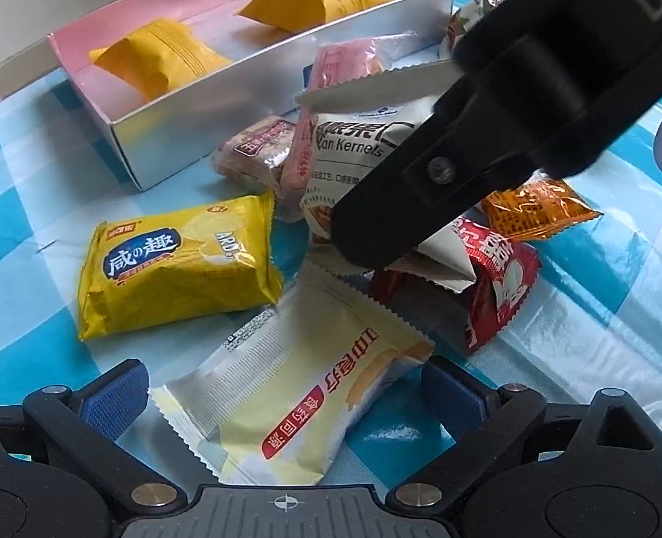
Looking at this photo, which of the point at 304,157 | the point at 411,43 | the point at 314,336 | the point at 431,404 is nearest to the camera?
the point at 431,404

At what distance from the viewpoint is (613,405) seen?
0.270ft

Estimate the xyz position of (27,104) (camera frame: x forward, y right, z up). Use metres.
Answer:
(0.282, -0.239, 0.131)

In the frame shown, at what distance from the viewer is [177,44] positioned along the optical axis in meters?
0.227

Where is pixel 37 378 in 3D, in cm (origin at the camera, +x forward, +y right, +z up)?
(15.3, -11.9, -4.6)

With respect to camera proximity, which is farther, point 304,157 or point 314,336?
point 304,157

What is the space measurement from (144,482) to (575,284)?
17.8cm

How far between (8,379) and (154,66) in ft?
0.589

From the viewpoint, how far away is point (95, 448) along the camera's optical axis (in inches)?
2.70

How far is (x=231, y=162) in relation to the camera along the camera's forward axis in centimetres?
20.5

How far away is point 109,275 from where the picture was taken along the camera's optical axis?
156mm

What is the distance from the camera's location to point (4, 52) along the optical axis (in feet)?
2.804

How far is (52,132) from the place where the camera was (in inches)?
9.98

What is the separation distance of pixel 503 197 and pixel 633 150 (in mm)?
132

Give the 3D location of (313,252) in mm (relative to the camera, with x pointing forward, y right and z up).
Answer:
(163, -6, 6)

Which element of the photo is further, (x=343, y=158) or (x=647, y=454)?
(x=343, y=158)

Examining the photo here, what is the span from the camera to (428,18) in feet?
0.884

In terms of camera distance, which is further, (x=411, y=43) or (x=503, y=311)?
(x=411, y=43)

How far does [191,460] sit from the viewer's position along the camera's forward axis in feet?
0.450

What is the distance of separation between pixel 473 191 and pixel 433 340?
9.7 cm

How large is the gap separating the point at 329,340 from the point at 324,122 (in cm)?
7.3

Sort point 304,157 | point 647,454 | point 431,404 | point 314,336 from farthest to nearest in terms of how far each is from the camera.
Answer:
point 304,157, point 314,336, point 431,404, point 647,454

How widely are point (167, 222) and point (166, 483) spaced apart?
0.135 m
